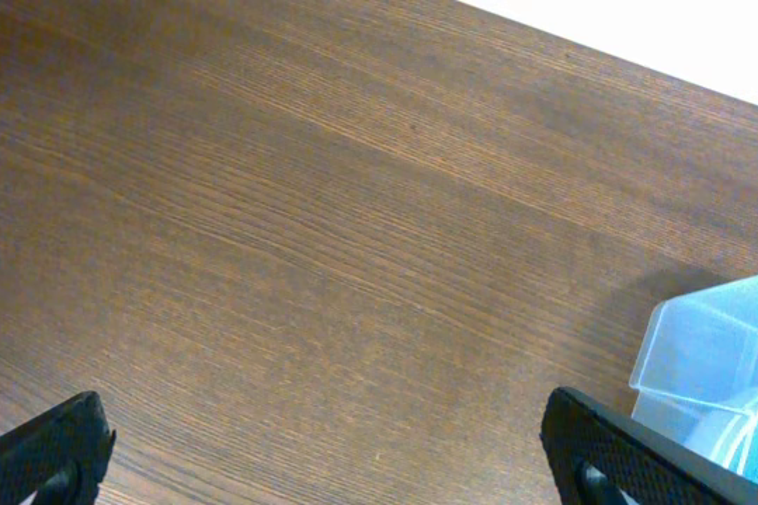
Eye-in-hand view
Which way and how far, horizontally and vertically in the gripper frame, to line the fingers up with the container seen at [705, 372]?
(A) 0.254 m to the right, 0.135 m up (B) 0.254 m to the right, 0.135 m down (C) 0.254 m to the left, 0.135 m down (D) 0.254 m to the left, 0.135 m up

(B) 0.254 m to the right, 0.135 m down

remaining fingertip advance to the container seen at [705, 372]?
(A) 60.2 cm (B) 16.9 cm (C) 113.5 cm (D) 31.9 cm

(B) 16.9 cm

